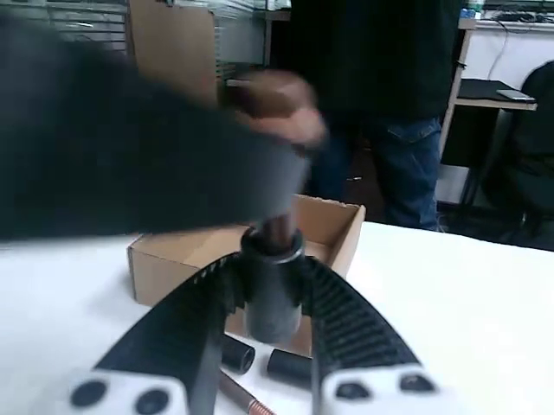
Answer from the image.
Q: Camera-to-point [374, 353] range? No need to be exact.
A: 9cm
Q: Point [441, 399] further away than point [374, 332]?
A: nope
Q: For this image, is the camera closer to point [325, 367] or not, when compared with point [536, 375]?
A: yep
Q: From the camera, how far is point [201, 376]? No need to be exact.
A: 9cm
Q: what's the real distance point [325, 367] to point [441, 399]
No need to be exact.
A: 2cm
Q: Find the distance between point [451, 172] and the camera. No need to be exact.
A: 208cm
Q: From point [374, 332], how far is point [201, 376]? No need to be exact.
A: 4cm
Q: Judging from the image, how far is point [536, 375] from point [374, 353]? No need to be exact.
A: 28cm
